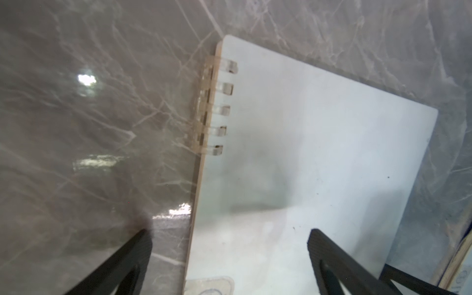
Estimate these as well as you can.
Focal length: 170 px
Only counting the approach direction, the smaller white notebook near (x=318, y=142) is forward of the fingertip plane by 3.8 cm.
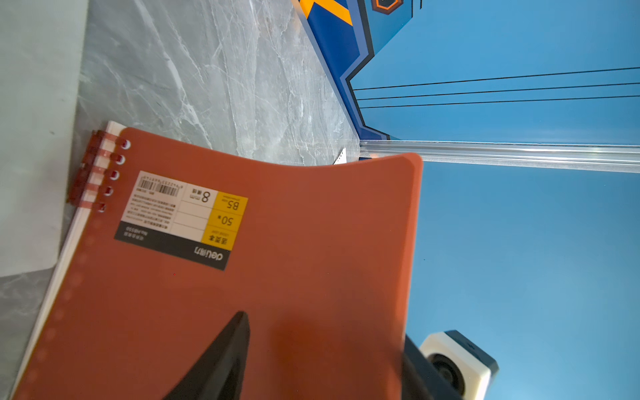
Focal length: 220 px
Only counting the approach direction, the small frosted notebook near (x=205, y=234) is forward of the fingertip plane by 3.2 cm.
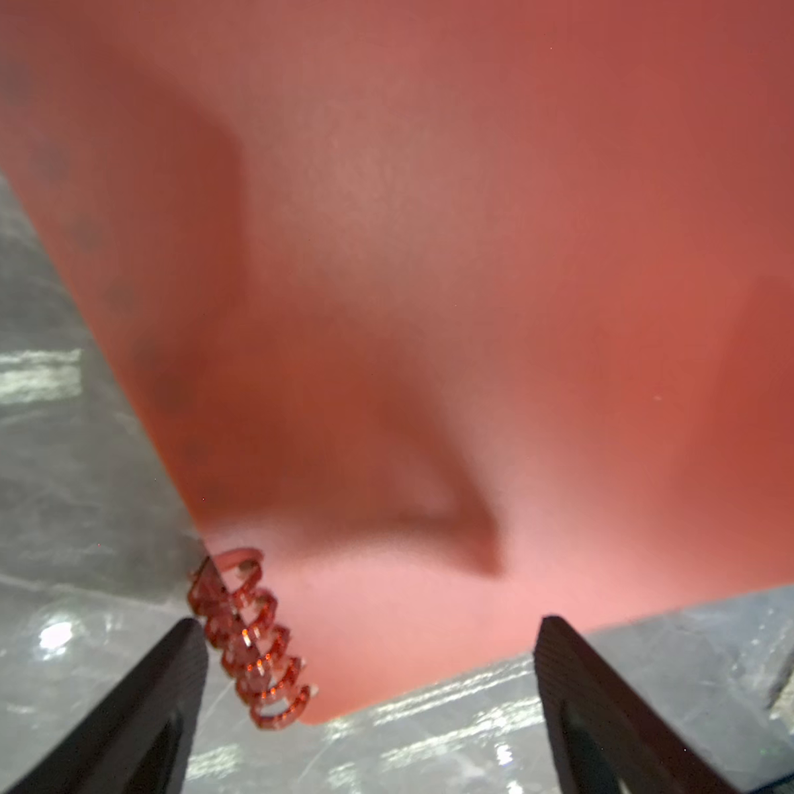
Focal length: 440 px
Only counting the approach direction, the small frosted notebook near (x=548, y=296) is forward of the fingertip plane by 2.7 cm.
